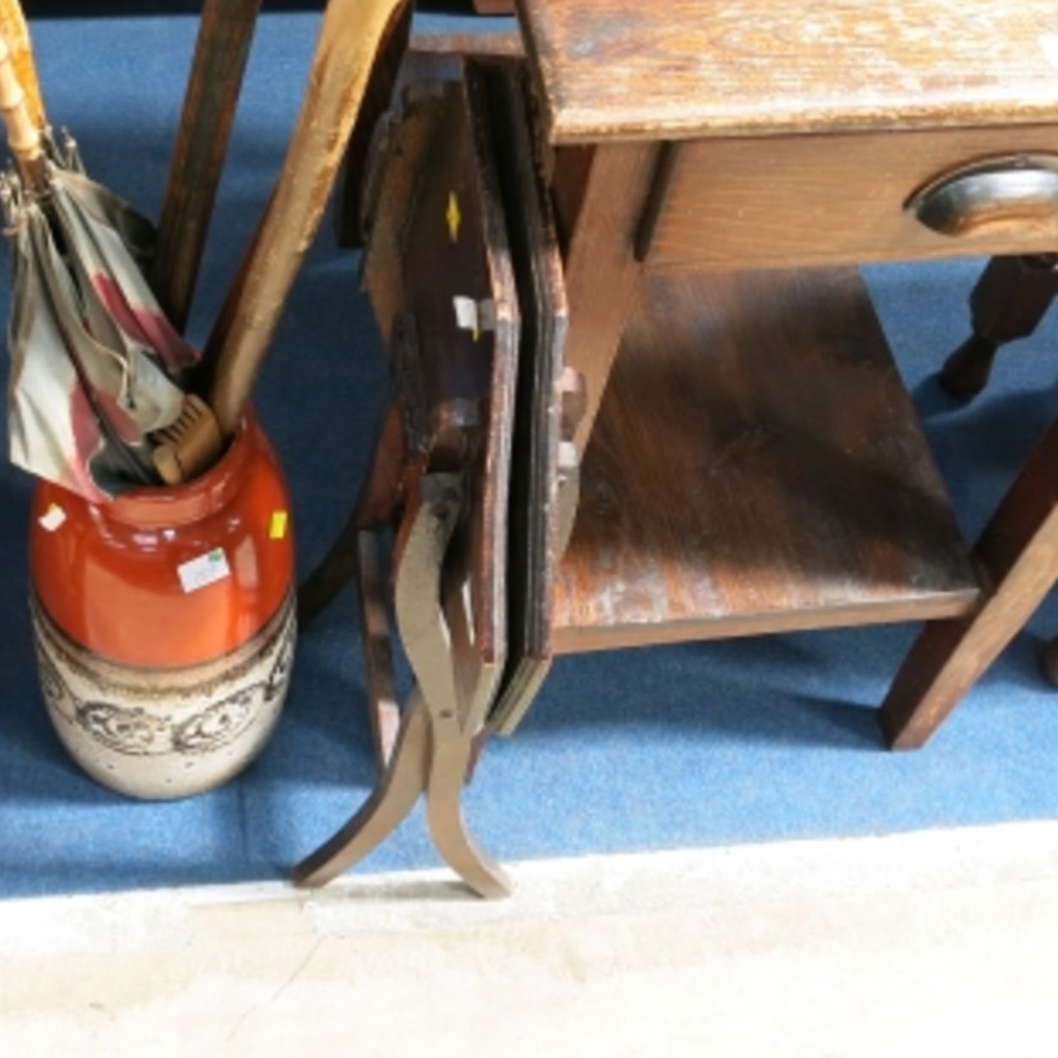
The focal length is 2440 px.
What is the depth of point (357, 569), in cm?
199.7
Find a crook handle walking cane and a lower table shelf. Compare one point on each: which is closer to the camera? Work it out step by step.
Crook handle walking cane: pixel (356, 54), depth ≈ 142.2 cm
Lower table shelf: pixel (756, 472), depth ≈ 190.6 cm
Compare the depths: 142.2 < 190.6
Closer: crook handle walking cane
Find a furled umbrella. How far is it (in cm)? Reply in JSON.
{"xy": [51, 209], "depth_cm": 164.5}
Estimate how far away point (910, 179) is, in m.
1.48
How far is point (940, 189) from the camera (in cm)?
148.2
